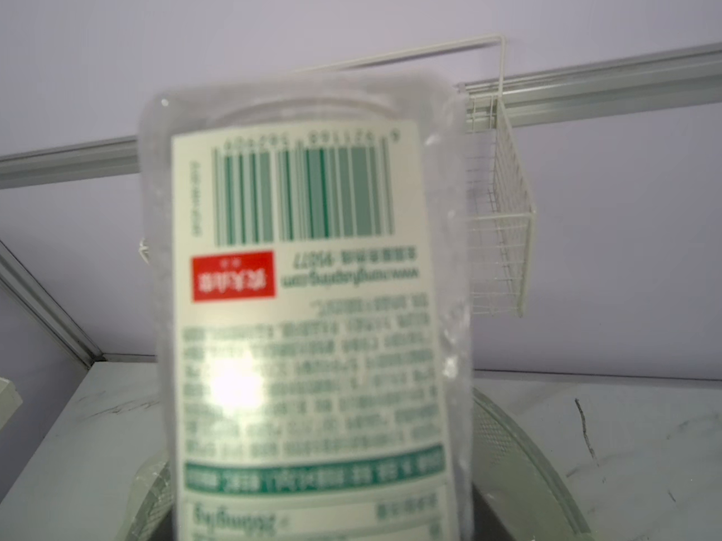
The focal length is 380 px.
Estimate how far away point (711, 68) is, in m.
0.274
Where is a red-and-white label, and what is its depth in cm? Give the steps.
Location: (228, 276)
Edges: (192, 279), (274, 273)
Span in pixels = sqrt((274 - 192)**2 + (279 - 273)**2) = 82 px
Real span ~ 1.3 cm
Distance = focal length * real span / span in pixels = 380 * 1.3 / 82 = 6.0 cm
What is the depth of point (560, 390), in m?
0.512
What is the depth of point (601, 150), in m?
0.340
